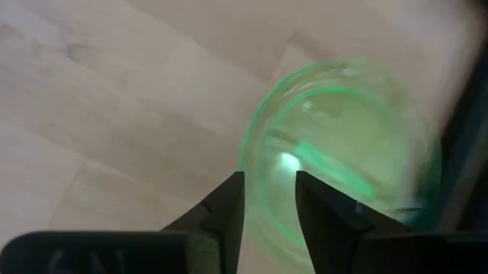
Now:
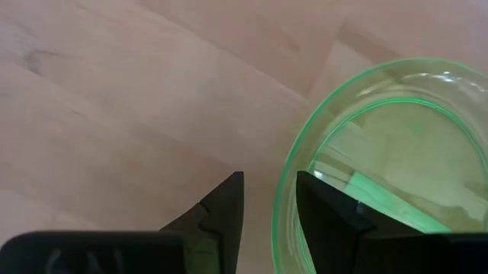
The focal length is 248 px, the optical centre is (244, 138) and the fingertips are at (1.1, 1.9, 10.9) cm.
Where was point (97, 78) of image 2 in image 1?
[118, 66]
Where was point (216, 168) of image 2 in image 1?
[203, 133]
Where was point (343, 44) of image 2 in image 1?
[293, 47]
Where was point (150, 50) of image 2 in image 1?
[156, 48]
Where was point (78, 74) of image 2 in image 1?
[104, 63]
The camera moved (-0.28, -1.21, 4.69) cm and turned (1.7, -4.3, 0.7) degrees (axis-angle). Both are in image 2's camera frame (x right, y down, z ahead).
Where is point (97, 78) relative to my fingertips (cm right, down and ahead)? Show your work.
In image 1: (118, 66)
Lens distortion: small
Without the rotation = (118, 66) rotated by (-1.7, 4.3, -0.7) degrees = (141, 78)
Disparity in x = 141 - 97 = 44 px
Pixels from centre = 141 - 244 = -103 px
Depth = (focal length · move right - pixels from centre · move ahead) / disparity = (248 · (-0.28) - (-103) · 4.69) / 44 = (-69.44 - (-483.07)) / 44 = 413.63 / 44 = 9.4 cm
Right of the camera = (x - centre x) · depth / focal length = (97 - 244) · 9.4 / 248 = -5.6 cm
Down from the camera = (y - centre y) · depth / focal length = (78 - 138) · 9.4 / 248 = -2.3 cm
Offset = (right, down, depth) - fingertips = (-5.6, -2.3, 9.4) - (1.1, 1.9, 10.9) = (-6.7, -4.2, -1.5) cm
Is that point where the fingertips would close? no
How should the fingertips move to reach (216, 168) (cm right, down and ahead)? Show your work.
In image 1: (203, 133)
Lens distortion: small
Without the rotation = (203, 133) rotated by (-1.7, 4.3, -0.7) degrees = (222, 141)
Disparity in y = 141 - 168 = -27 px
Pixels from centre = 141 - 138 = 3 px
Depth = (focal length · move down - pixels from centre · move ahead) / disparity = (248 · (-1.21) - 3 · 4.69) / (-27) = (-300.08 - 14.07) / (-27) = -314.15 / (-27) = 11.6 cm
Right of the camera = (x - centre x) · depth / focal length = (216 - 244) · 11.6 / 248 = -1.3 cm
Down from the camera = (y - centre y) · depth / focal length = (168 - 138) · 11.6 / 248 = 1.4 cm
Offset = (right, down, depth) - fingertips = (-1.3, 1.4, 11.6) - (1.1, 1.9, 10.9) = (-2.4, -0.5, 0.7) cm
Is that point where the fingertips would close? maybe
